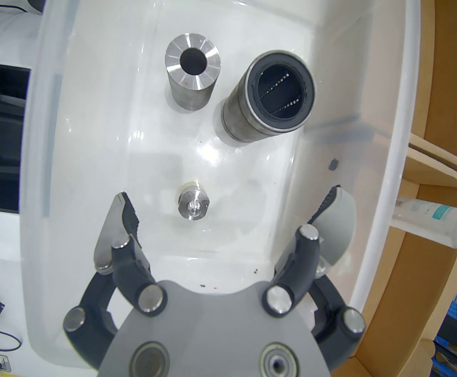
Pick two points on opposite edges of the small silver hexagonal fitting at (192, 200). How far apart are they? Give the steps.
Real span: about 2.4 cm
Opposite edges: (179, 196), (208, 206)
Span in pixels = sqrt((208 - 179)^2 + (206 - 196)^2) = 31 px
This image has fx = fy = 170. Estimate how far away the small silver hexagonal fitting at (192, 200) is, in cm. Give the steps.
Distance from the camera = focal length * real span / span in pixels = 170 * 2.4 / 31 = 13.2 cm
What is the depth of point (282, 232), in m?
0.194
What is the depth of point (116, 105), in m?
0.150
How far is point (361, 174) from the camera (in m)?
0.115
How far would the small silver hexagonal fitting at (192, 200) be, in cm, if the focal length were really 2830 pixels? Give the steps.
Distance from the camera = focal length * real span / span in pixels = 2830 * 2.4 / 31 = 219.1 cm
